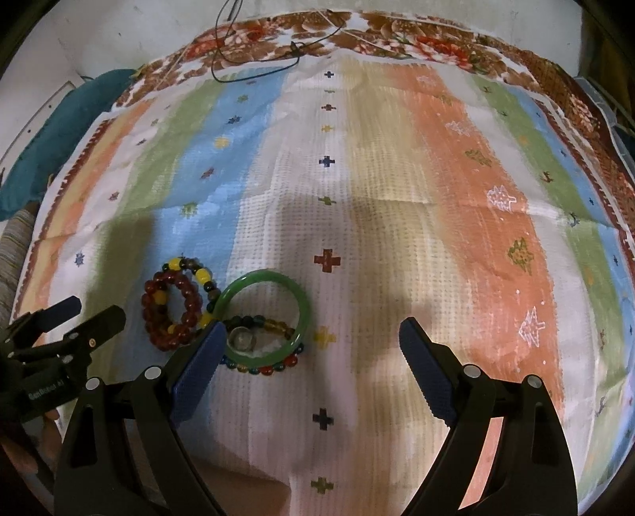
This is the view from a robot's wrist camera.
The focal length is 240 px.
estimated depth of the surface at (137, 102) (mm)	427
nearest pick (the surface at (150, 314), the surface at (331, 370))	surface at (331, 370)
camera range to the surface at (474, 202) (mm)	199
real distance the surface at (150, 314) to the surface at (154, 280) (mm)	33
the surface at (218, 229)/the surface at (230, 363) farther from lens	surface at (218, 229)
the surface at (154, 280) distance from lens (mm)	189
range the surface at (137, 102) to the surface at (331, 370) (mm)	764
